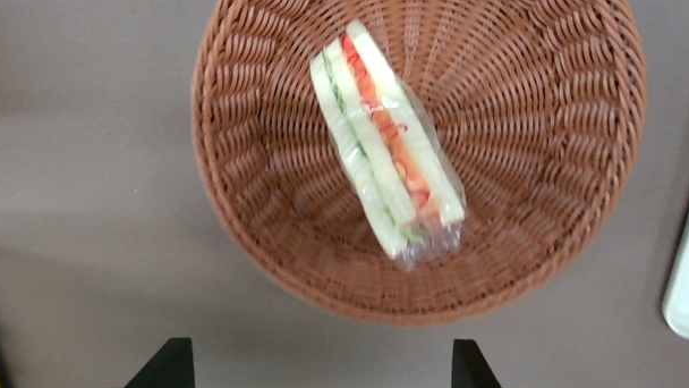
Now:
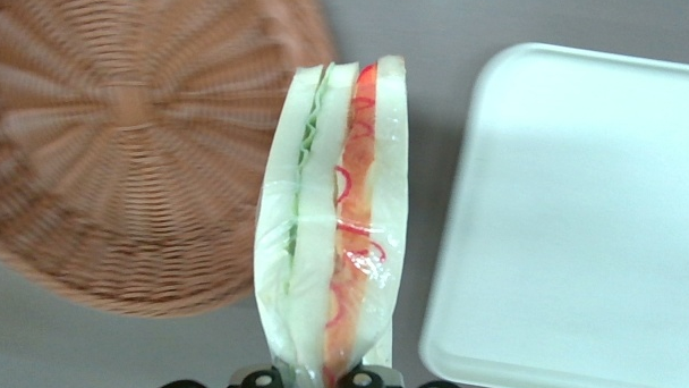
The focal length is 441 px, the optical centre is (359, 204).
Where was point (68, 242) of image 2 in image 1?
[341, 267]
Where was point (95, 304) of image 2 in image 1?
[387, 319]
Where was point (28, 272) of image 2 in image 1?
[324, 300]
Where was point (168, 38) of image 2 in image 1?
[440, 62]
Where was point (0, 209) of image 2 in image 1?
[285, 246]
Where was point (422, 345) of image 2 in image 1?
[665, 308]
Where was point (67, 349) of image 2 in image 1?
[311, 368]
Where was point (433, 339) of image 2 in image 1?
[672, 304]
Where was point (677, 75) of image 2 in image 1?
out of view
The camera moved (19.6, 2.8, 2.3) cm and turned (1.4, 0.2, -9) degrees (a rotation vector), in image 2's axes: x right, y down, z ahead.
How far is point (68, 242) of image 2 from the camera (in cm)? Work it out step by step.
Same point in image 1: (341, 267)
Lens distortion: small
Corrected for the turn = (341, 267) rotated by (-1.4, -0.2, 9) degrees = (329, 274)
Disparity in x = 329 - 68 = 261 px
Pixels from centre = 329 - 359 = -30 px
Depth = (focal length × move right - pixels from centre × move ahead) / disparity = (441 × 19.6 - (-30) × 2.3) / 261 = (8643.6 - (-69)) / 261 = 8712.6 / 261 = 33.4 cm
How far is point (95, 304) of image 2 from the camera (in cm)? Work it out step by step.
Same point in image 1: (387, 319)
Lens distortion: small
Corrected for the turn = (387, 319) rotated by (-1.4, -0.2, 9) degrees = (366, 333)
Disparity in x = 366 - 95 = 271 px
Pixels from centre = 366 - 359 = 7 px
Depth = (focal length × move right - pixels from centre × move ahead) / disparity = (441 × 19.6 - 7 × 2.3) / 271 = (8643.6 - 16.1) / 271 = 8627.5 / 271 = 31.8 cm
